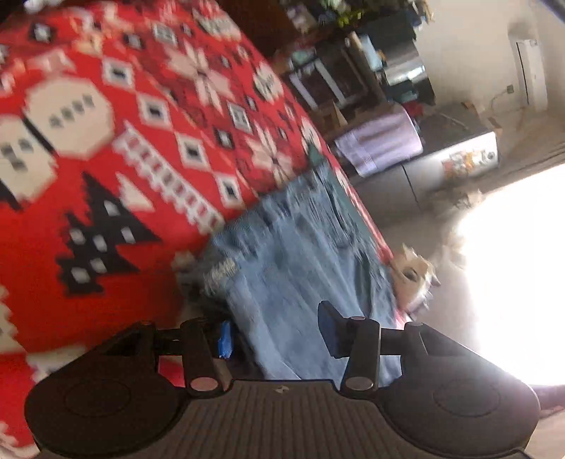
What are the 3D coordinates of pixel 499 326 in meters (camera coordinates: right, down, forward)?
(1.385, 0.507, 1.190)

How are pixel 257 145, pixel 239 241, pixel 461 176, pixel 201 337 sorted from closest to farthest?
pixel 201 337, pixel 239 241, pixel 257 145, pixel 461 176

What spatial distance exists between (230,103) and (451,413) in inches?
11.56

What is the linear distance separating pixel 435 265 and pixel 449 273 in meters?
0.124

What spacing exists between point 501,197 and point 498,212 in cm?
13.2

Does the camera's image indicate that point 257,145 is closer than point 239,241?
No

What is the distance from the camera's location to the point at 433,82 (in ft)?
5.138

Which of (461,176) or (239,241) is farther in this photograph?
(461,176)

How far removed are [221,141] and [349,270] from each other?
0.229m

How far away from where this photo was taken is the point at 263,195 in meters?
0.243

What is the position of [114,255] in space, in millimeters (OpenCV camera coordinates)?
(-81, 4, 109)

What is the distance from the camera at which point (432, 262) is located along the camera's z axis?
1665 millimetres

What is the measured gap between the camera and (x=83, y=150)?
10.3cm

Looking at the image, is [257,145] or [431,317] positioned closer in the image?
[257,145]

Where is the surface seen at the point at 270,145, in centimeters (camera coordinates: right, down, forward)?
(-1.4, -11.9, 29.2)

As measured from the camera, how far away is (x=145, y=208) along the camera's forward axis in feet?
0.435

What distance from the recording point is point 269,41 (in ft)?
4.121

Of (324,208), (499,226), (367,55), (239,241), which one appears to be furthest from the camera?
(499,226)

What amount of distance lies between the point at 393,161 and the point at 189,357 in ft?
4.482

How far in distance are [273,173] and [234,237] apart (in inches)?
4.92

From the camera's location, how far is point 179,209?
15.4 centimetres

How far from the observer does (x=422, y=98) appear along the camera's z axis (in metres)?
1.651

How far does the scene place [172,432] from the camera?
41mm
